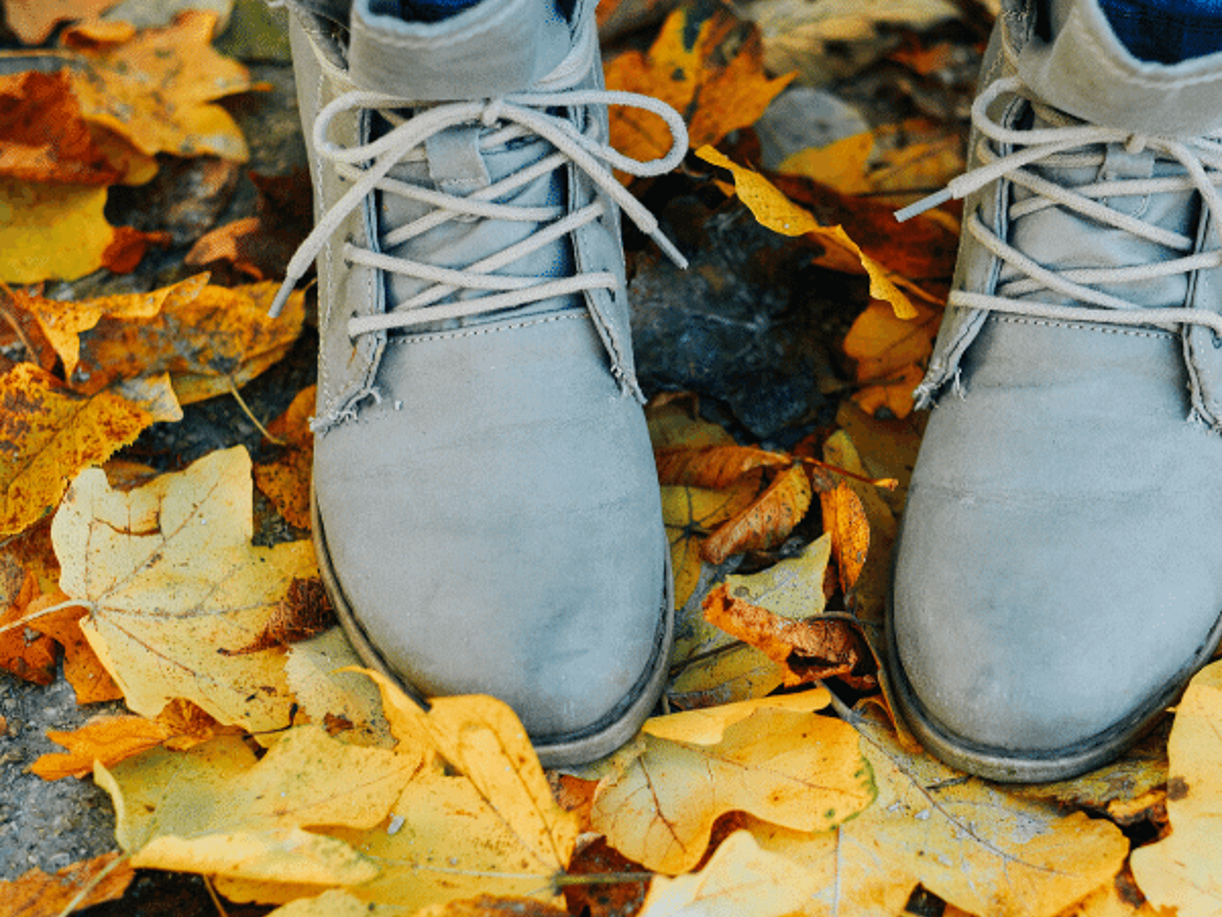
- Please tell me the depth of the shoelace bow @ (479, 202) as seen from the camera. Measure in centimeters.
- Depth: 39.3 cm.
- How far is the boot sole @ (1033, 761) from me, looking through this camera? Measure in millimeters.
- Estimated at 384 mm.
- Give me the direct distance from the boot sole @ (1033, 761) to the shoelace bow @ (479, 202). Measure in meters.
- About 0.212 m apart.
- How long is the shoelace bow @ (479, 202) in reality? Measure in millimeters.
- Roughly 112 mm.
